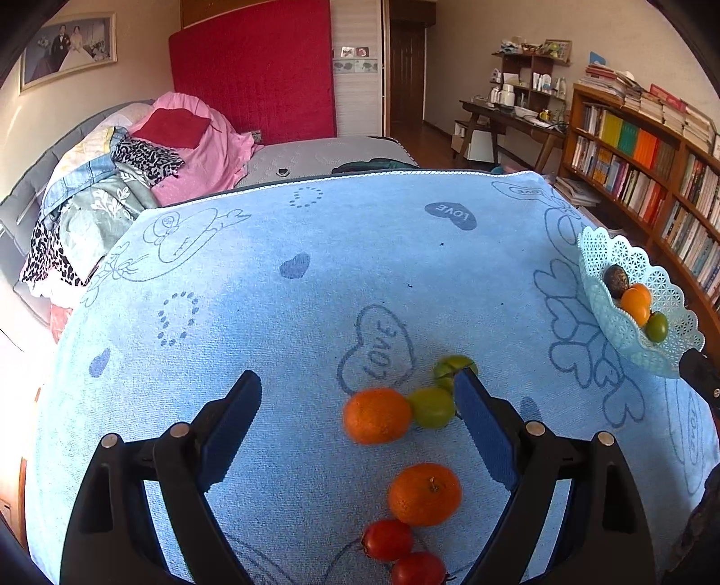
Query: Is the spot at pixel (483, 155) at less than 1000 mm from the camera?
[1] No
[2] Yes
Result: [1] No
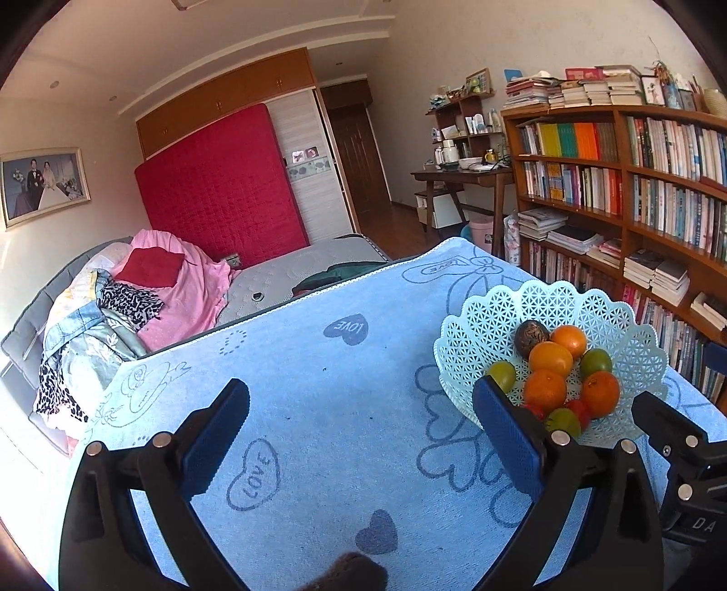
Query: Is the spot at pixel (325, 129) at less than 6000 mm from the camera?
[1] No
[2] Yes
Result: [2] Yes
